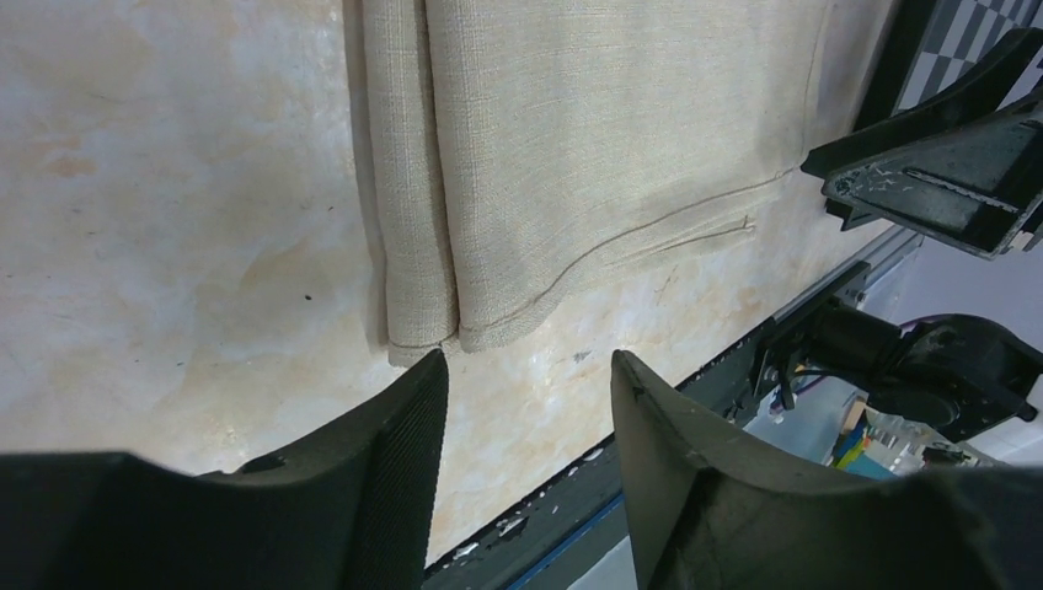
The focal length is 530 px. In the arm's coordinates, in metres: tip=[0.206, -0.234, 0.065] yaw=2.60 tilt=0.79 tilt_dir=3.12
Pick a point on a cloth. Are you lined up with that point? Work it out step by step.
Cloth: pixel (588, 122)
Going straight down, the gripper lands at: (457, 313)
Gap right in the picture ~ 0.072 m
Gap up in the picture ~ 0.049 m
Picture right, in the arm's axes = (cos(yaw), sin(yaw)) = (cos(2.60), sin(2.60)) = (-0.857, 0.516)
Picture up, in the arm's axes = (-sin(yaw), cos(yaw)) = (-0.516, -0.857)
Move = gap right * picture right + gap up * picture up = 0.072 * (-0.857, 0.516) + 0.049 * (-0.516, -0.857) = (-0.087, -0.005) m
New position = tip + move = (0.206, -0.234) + (-0.087, -0.005) = (0.119, -0.239) m
Distance to move = sqrt((-0.087)**2 + (-0.005)**2) = 0.087 m
Lined up (within 0.02 m)? 0.087 >= 0.02, so no
